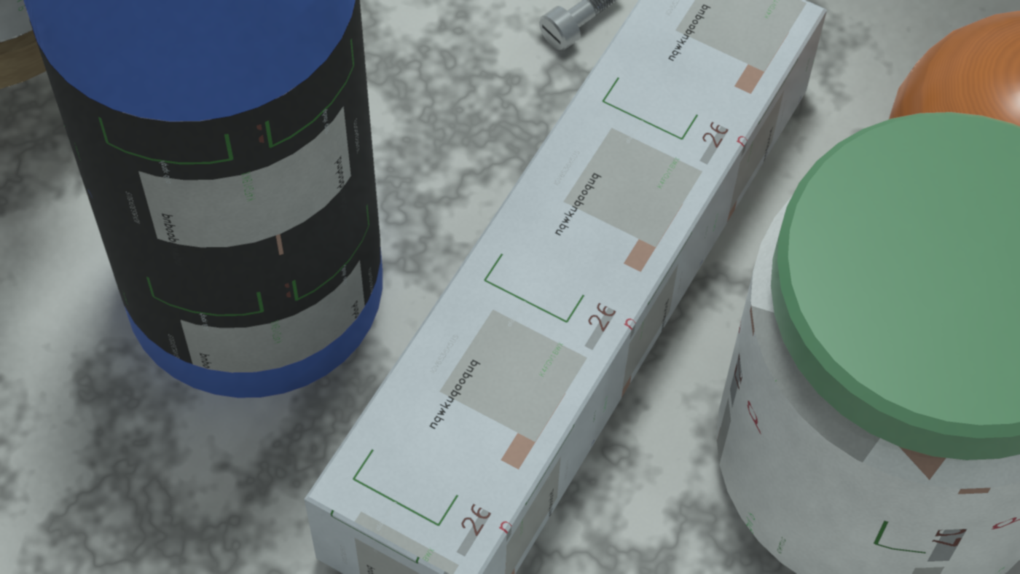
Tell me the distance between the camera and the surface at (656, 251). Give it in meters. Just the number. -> 0.489
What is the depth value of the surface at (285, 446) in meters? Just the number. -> 0.505
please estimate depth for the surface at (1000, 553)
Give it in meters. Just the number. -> 0.462
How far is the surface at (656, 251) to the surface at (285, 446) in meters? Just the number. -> 0.106
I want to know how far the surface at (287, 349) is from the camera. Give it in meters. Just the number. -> 0.492
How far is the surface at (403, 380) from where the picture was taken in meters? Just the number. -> 0.471
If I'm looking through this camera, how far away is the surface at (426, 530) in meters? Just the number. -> 0.453
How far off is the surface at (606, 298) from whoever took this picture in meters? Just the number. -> 0.482
